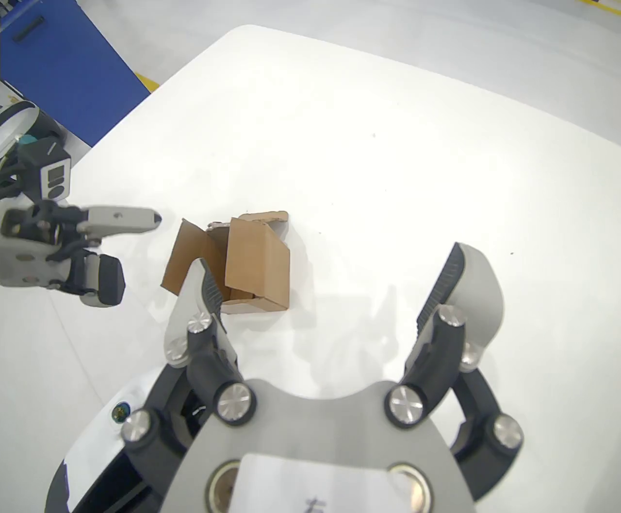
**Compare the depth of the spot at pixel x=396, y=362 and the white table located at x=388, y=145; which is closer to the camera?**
Going with the spot at pixel x=396, y=362.

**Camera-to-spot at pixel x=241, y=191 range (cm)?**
Roughly 36.3 centimetres.

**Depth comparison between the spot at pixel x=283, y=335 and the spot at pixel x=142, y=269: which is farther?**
The spot at pixel x=142, y=269 is farther.

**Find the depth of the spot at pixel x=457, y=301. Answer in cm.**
I'd say 7.6 centimetres.

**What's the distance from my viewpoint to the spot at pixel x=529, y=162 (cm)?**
Around 31.3 centimetres.

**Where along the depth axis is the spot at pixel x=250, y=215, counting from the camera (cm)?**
I'd say 32.9 centimetres.

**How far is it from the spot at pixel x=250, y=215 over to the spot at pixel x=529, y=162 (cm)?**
My estimate is 39.4 centimetres.

